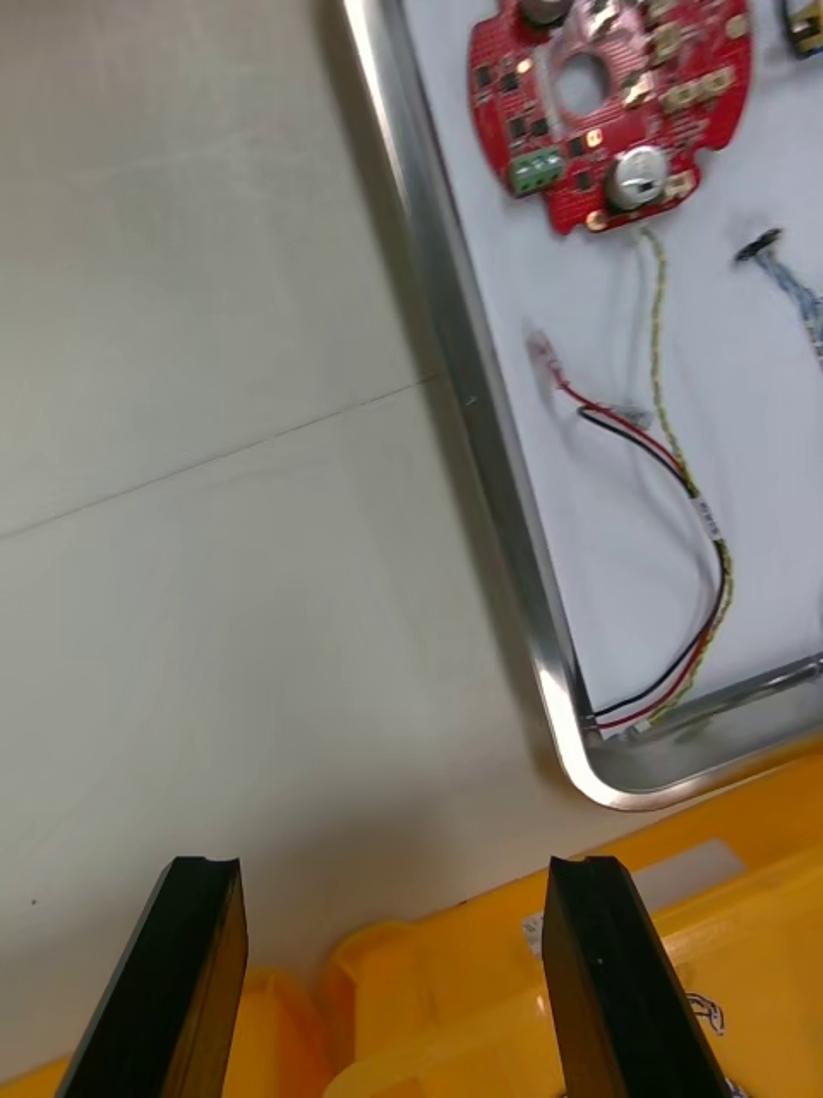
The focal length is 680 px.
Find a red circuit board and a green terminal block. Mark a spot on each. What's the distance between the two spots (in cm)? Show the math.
Red circuit board: at (513, 74), depth ≈ 22.3 cm
Green terminal block: at (530, 174), depth ≈ 22.8 cm
Difference in the image plane ≈ 3.2 cm
Depth difference = 22.8 − 22.3 = 0.5 cm
Straight-line distance = √(difference in the image plane² + depth difference²) = √(3.2² + 0.5²) = 3.2 cm
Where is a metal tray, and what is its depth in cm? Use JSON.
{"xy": [780, 714], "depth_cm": 28.5}
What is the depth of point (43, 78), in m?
0.204
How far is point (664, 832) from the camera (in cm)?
30.4
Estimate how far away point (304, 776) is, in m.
0.276
